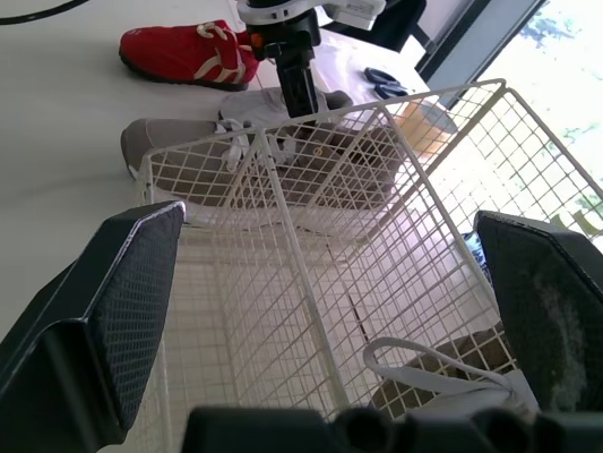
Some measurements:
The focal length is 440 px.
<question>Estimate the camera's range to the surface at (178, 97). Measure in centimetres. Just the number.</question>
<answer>50.0</answer>
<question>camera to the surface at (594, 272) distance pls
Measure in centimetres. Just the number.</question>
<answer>6.6</answer>
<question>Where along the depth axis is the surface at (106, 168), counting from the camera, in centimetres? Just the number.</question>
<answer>38.5</answer>
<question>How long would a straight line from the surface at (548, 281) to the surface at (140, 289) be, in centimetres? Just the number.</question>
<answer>6.9</answer>
